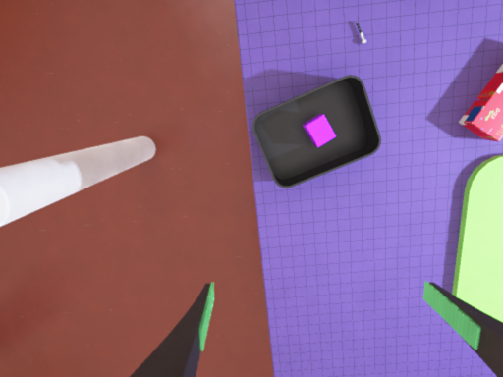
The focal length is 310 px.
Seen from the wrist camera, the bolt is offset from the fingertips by 116 mm right.
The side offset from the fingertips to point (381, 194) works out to 170 mm right.
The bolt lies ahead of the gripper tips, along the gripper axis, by 308 mm.
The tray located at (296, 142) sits 328 mm from the gripper's fingertips.
